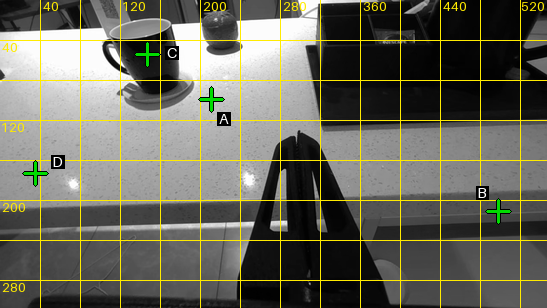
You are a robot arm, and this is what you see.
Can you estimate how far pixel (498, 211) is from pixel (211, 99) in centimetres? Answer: approximately 39.0cm
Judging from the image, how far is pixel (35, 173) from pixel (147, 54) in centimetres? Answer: approximately 21.1cm
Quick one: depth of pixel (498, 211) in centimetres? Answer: approximately 28.3cm
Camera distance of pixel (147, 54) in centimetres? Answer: approximately 39.7cm
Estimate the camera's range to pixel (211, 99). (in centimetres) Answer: approximately 42.7cm
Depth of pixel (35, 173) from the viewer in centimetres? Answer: approximately 32.3cm
